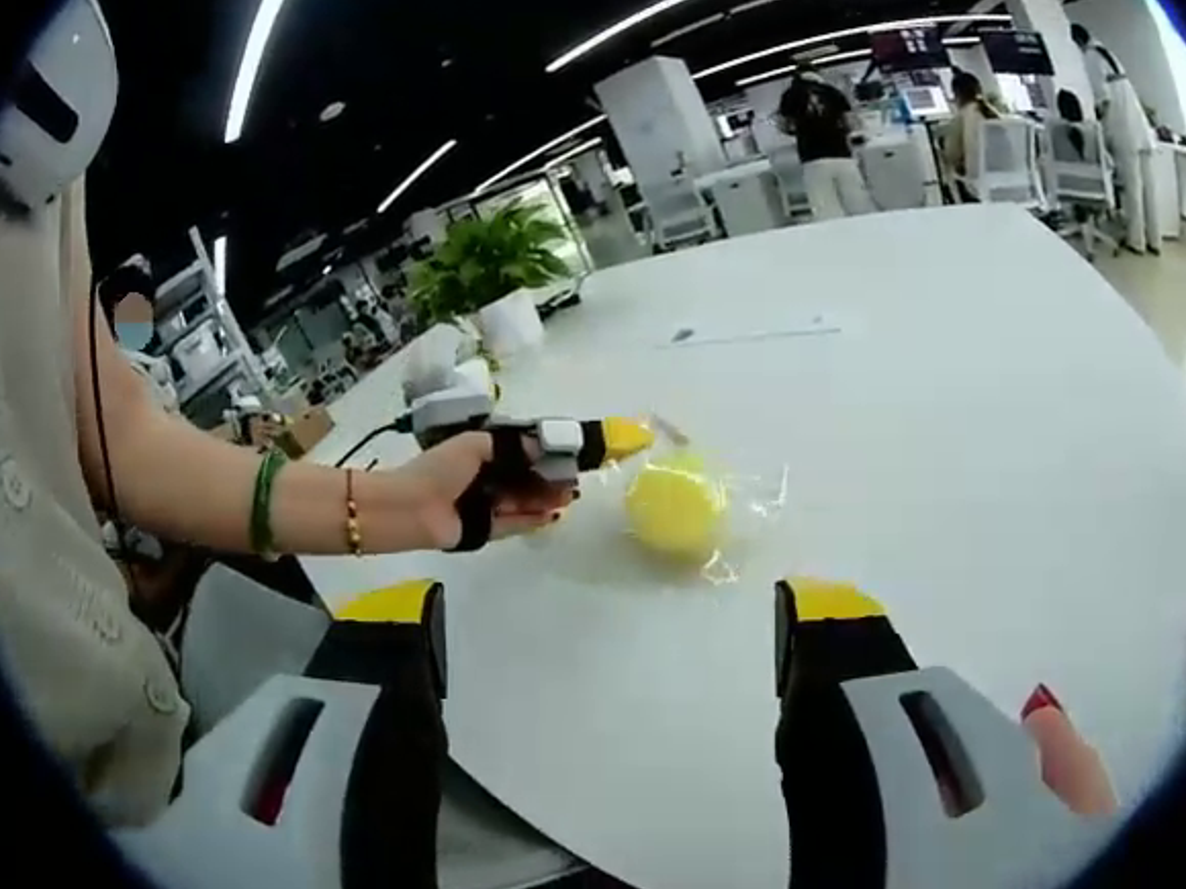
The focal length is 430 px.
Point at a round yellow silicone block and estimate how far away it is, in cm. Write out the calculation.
Pixel: (675, 501)
Edges: (627, 499), (720, 522)
Apparent size = sqrt((720 - 627)**2 + (522 - 499)**2) = 96 px
Physical size ~ 6.7 cm
Distance from the camera = focal length * physical size / apparent size = 430 * 6.7 / 96 = 30.0 cm
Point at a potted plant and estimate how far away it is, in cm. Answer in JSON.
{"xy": [481, 266], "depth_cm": 82.6}
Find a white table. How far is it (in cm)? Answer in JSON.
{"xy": [935, 321], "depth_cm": 39.9}
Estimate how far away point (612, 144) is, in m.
5.266
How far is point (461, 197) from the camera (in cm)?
550.6
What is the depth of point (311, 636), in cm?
34.1
